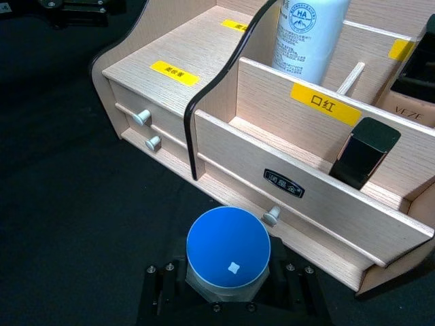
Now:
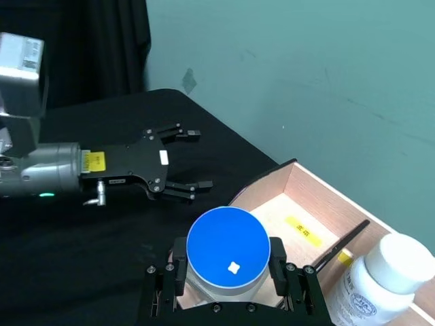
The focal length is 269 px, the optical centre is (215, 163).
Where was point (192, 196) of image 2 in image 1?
[103, 10]
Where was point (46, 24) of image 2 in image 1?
out of view
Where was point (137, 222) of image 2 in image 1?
[69, 92]
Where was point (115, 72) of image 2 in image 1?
out of view
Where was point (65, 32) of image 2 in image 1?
out of view
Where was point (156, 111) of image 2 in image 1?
out of view
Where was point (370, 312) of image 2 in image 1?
[310, 22]
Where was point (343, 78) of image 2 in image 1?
out of view
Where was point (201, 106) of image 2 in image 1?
out of view
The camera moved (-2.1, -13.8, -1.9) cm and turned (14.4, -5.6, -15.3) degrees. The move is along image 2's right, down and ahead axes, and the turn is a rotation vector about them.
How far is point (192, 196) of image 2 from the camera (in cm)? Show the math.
In image 1: (103, 10)
Lens distortion: small
With the camera's turn undone = (103, 10) rotated by (-14.4, 5.6, 15.3) degrees = (172, 75)
Parallax in y = 75 - 196 = -121 px
Pixels from centre = 75 - 163 = -88 px
Depth = (focal length * move down - pixels from centre * move ahead) / parallax = (269 * (-13.8) - (-88) * (-1.9)) / (-121) = (-3712.2 - 167.2) / (-121) = -3879.4 / (-121) = 32.1 cm
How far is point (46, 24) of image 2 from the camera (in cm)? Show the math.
In image 1: out of view, so can't triangulate
Depth by eye: about 71.7 cm
